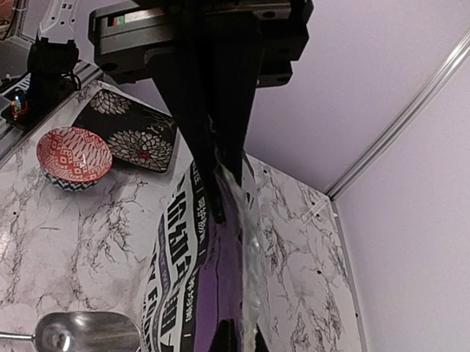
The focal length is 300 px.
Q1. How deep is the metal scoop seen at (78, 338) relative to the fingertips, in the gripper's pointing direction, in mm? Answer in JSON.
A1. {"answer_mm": 98}

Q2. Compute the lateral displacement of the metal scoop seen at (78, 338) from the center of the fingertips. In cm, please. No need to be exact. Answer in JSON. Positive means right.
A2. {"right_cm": -17}

